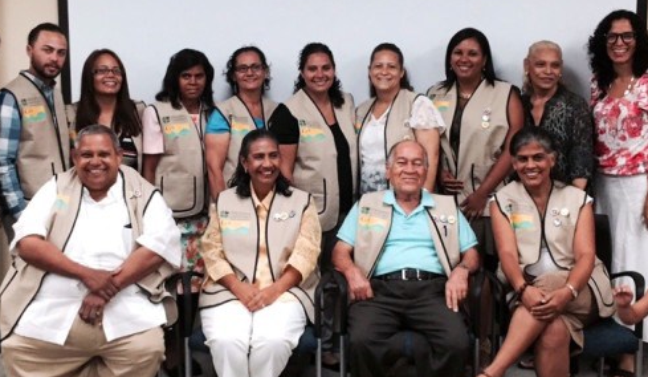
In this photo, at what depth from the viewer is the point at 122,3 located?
3.99 metres

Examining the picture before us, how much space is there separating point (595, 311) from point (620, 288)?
0.39 meters

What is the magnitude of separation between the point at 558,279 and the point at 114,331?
1627 millimetres

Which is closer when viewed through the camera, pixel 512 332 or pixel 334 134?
pixel 512 332

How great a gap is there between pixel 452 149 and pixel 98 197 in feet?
5.27

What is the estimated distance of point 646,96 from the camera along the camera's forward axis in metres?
3.51

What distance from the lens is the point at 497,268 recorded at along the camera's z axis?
335cm

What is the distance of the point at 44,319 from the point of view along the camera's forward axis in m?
2.74

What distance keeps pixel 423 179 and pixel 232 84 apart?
1.22 m

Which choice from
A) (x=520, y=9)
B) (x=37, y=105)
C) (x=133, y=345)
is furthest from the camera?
(x=520, y=9)

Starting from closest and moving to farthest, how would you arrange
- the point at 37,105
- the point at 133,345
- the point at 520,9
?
the point at 133,345
the point at 37,105
the point at 520,9

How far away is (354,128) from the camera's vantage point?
11.8ft

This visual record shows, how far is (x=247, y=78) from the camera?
360 cm

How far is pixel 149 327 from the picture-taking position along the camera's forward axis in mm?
2855

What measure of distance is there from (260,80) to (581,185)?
1490mm

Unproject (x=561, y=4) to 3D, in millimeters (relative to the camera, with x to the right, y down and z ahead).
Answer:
(1157, -895, 3946)

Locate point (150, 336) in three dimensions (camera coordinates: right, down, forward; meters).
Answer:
(-0.63, 0.53, 2.84)

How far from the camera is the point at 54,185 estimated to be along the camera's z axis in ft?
9.53

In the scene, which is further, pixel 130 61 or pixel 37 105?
pixel 130 61

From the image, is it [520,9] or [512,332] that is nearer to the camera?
[512,332]

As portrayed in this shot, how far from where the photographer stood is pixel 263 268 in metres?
3.09

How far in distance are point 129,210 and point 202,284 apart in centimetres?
46

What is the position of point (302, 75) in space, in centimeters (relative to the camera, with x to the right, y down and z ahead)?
(-10, -51, 361)
